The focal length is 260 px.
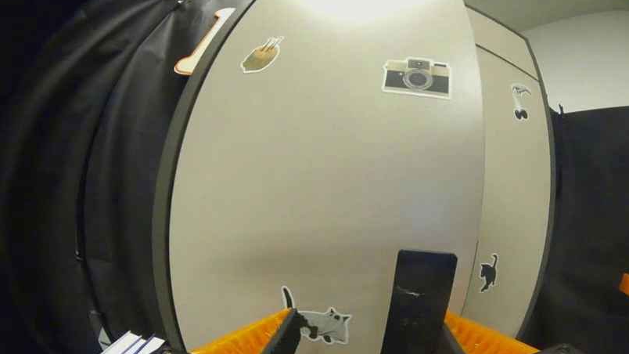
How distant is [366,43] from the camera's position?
6.41 inches

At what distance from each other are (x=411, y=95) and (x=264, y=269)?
15.5 cm

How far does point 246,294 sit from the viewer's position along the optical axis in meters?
0.14

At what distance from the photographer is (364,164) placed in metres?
0.14

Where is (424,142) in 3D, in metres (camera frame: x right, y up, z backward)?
(0.064, 0.025, -0.137)

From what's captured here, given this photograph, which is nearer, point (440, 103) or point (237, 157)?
point (440, 103)

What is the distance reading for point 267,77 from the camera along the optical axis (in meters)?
0.17

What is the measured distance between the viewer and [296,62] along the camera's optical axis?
17.0cm

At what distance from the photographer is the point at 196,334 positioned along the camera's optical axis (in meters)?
0.14

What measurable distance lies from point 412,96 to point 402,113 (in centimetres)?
1.6

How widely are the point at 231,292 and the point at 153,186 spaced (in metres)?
0.49

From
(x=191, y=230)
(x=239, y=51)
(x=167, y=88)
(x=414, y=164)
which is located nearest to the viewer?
(x=414, y=164)

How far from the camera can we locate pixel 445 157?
132mm

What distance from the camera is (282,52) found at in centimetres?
17.5

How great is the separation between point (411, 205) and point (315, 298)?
84 mm

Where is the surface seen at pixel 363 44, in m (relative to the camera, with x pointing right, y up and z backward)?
(0.031, 0.115, -0.163)

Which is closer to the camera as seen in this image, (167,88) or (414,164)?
(414,164)

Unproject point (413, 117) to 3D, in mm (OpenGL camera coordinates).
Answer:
(59, 43, -141)

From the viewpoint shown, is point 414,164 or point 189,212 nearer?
point 414,164

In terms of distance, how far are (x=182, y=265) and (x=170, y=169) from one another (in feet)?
0.26

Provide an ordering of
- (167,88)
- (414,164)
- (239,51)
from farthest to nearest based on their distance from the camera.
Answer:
(167,88), (239,51), (414,164)

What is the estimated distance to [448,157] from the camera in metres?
0.13

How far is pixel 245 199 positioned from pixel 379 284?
10.0cm
